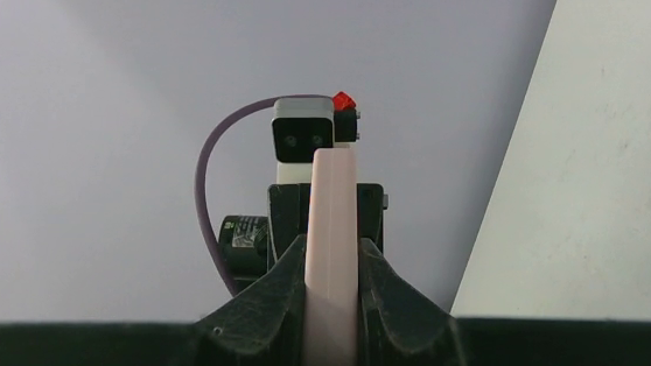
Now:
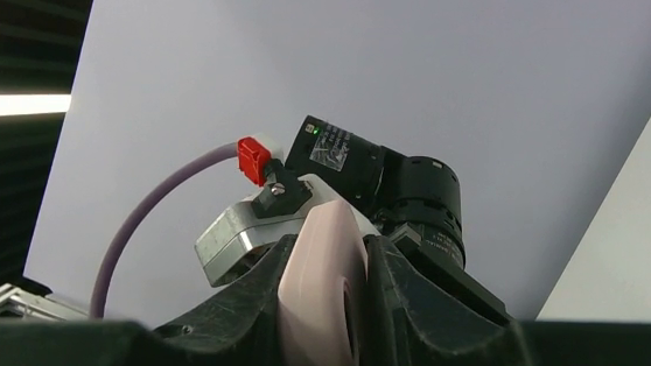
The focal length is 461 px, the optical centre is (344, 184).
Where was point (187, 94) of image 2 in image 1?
[86, 147]
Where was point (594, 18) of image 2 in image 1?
[459, 30]
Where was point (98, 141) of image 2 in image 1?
[0, 204]
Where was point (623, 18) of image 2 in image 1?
[484, 27]
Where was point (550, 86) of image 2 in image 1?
[430, 96]
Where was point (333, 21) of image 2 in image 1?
[220, 60]
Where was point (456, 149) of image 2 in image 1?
[355, 164]
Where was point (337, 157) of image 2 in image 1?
moved
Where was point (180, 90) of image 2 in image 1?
[78, 143]
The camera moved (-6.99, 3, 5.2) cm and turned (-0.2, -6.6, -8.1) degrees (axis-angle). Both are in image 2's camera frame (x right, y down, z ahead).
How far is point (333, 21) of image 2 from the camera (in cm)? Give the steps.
Match in image 1: (220, 60)
Lens distortion: small
With the camera's turn undone = (220, 60) rotated by (0.2, 6.6, 8.1) degrees = (293, 49)
Shift in x = 293 − 333 = -40 px
Pixels from centre = 293 − 344 = -51 px
Depth = (focal length × move right − pixels from centre × move ahead) ÷ shift = (461 × (-6.99) − (-51) × 5.2) ÷ (-40) = (-3222.39 − (-265.2)) ÷ (-40) = -2957.19 ÷ (-40) = 73.9 cm
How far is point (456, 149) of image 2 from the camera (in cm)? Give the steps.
Match in image 1: (355, 164)
Lens distortion: small
With the camera's turn undone = (355, 164) rotated by (0.2, 6.6, 8.1) degrees = (411, 168)
Shift in x = 411 − 456 = -45 px
Pixels from centre = 411 − 344 = 67 px
Depth = (focal length × move right − pixels from centre × move ahead) ÷ shift = (461 × (-6.99) − 67 × 5.2) ÷ (-45) = (-3222.39 − 348.4) ÷ (-45) = -3570.79 ÷ (-45) = 79.4 cm
